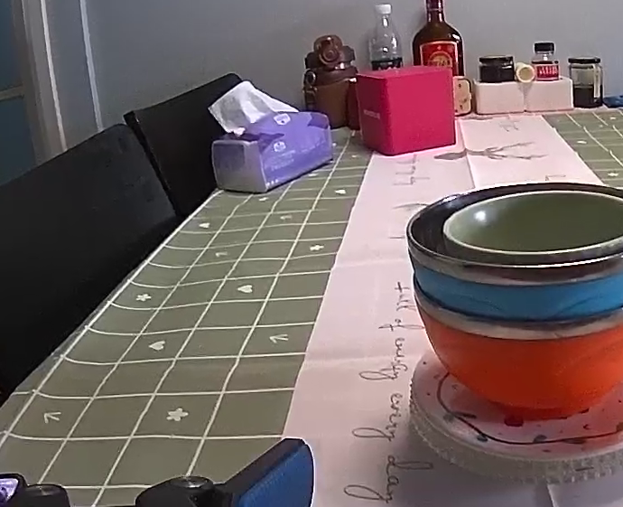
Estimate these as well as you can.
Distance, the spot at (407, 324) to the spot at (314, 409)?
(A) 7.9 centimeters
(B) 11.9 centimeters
(B)

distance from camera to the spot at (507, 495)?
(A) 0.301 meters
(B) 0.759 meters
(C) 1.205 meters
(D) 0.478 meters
(A)

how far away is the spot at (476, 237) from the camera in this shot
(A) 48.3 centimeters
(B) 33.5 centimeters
(B)

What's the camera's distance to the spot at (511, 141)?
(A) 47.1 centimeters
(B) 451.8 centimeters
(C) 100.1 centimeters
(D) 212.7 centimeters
(C)

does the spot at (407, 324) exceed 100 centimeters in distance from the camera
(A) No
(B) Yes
(A)

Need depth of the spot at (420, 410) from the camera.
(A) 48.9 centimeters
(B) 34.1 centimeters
(B)

